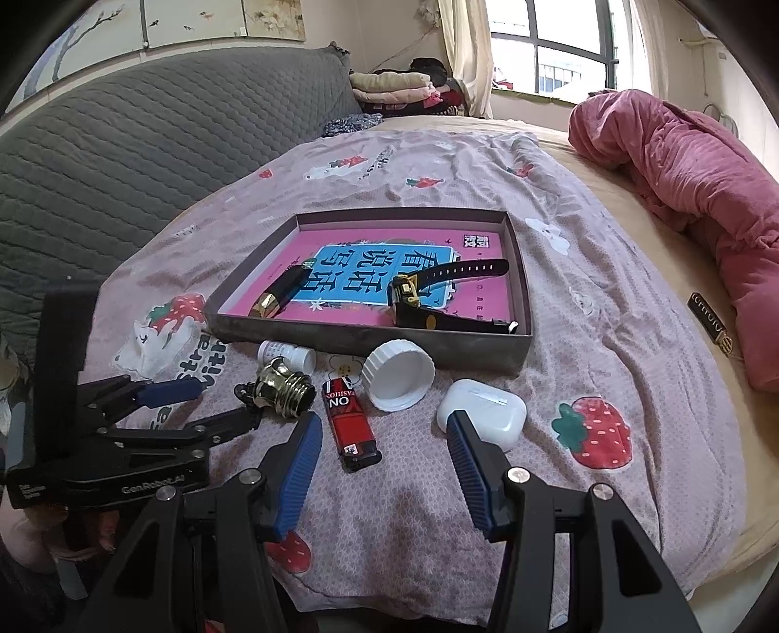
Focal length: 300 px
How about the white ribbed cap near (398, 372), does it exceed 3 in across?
No.
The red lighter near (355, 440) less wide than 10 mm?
No.
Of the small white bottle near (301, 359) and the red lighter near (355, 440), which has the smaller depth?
The red lighter.
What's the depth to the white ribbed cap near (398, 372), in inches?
Around 7.9 in.
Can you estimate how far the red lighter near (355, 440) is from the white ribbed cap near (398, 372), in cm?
Around 5.4 cm.
